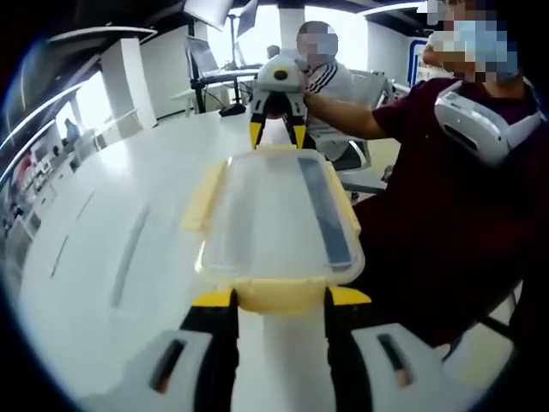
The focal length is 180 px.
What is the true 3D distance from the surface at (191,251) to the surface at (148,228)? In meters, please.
0.095
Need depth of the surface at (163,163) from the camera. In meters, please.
0.349
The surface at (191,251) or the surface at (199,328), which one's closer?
surface at (199,328)
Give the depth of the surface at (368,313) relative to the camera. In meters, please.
0.069
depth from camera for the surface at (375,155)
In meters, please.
1.752
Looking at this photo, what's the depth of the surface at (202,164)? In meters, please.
0.321
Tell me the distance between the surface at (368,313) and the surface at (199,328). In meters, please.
0.079
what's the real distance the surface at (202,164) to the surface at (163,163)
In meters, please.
0.124
